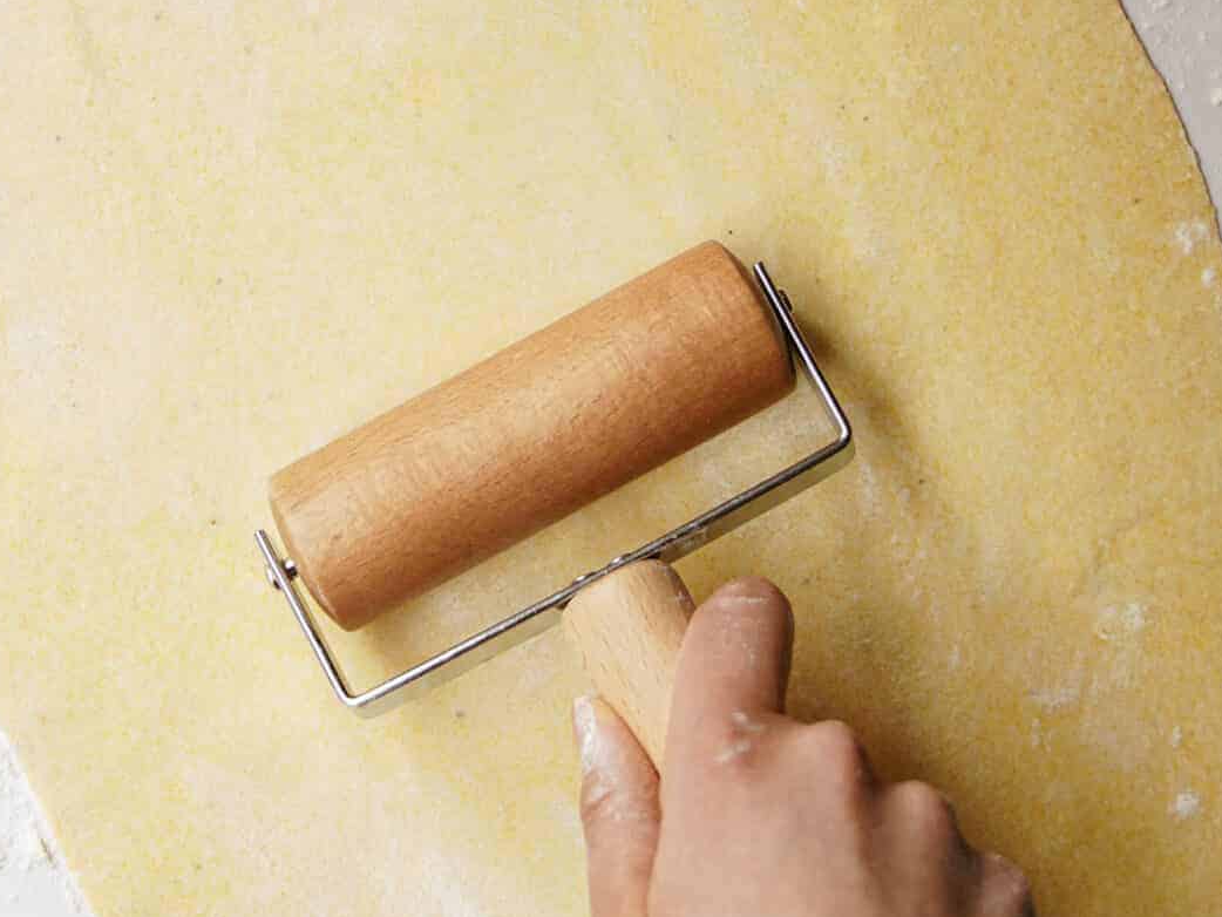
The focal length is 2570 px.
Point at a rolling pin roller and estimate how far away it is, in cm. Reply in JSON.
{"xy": [545, 474], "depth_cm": 51.6}
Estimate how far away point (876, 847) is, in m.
0.471
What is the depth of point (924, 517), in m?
0.564
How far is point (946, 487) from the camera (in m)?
0.564
